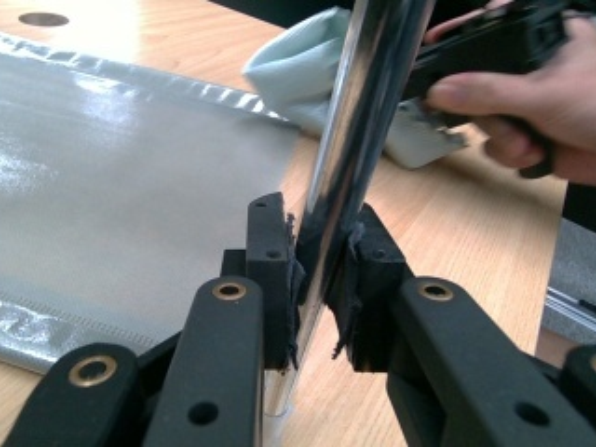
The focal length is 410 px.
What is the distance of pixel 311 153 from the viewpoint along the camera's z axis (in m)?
0.303

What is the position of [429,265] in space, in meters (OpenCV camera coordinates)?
(0.073, 0.024, 0.234)

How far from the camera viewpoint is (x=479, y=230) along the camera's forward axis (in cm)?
27.1

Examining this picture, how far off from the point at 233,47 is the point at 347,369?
39.1 centimetres

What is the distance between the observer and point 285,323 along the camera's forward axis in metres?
0.084

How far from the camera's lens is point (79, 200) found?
0.214 metres

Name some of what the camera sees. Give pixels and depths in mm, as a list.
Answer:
- chrome post (360,120): 75 mm

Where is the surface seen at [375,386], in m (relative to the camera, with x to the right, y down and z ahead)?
(0.031, 0.067, 0.169)

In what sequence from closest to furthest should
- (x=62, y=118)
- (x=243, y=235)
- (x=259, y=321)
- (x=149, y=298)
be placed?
(x=259, y=321) < (x=149, y=298) < (x=243, y=235) < (x=62, y=118)

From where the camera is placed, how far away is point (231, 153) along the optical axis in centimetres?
28.2

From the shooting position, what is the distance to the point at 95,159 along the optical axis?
24.5cm

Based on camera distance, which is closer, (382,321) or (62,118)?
(382,321)

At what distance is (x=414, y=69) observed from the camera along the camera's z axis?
10.19 inches

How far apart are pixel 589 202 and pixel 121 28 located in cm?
131.6

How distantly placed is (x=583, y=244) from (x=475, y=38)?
1494 millimetres

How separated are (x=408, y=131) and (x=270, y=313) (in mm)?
241

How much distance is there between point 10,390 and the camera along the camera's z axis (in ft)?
0.444
